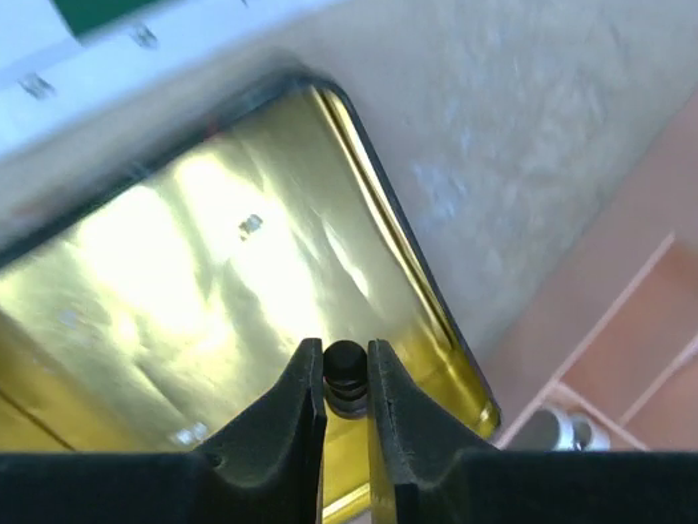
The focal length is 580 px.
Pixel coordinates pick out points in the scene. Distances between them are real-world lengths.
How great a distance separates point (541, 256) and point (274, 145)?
0.468ft

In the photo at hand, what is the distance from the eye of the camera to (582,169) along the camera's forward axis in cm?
26.4

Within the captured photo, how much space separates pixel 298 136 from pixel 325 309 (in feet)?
0.25

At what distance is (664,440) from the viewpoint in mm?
263

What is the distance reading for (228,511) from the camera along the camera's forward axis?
1.63 inches

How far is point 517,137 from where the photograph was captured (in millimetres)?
248

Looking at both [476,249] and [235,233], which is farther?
[476,249]

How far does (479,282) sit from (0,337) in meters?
0.20

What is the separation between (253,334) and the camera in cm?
25.1

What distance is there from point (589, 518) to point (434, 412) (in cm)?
6.2

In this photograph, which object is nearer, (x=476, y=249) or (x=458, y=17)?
(x=458, y=17)

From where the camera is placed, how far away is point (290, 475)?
0.06m

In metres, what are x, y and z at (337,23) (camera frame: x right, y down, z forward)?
(-0.004, -0.084, 0.207)

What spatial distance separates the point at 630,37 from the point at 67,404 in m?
0.28

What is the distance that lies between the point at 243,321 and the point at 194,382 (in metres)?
0.04

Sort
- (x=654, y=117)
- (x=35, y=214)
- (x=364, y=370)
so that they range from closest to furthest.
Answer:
(x=364, y=370) < (x=35, y=214) < (x=654, y=117)

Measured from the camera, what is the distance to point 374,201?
237 millimetres

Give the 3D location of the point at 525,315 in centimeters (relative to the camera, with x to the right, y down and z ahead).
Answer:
(8.9, 2.7, 29.0)

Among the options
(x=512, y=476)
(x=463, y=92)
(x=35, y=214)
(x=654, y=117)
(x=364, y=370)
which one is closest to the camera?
(x=512, y=476)

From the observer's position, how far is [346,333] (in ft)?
0.86

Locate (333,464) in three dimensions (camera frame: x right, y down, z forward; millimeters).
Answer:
(-7, 91, 255)

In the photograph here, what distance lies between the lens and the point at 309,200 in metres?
0.23

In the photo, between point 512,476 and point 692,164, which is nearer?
point 512,476
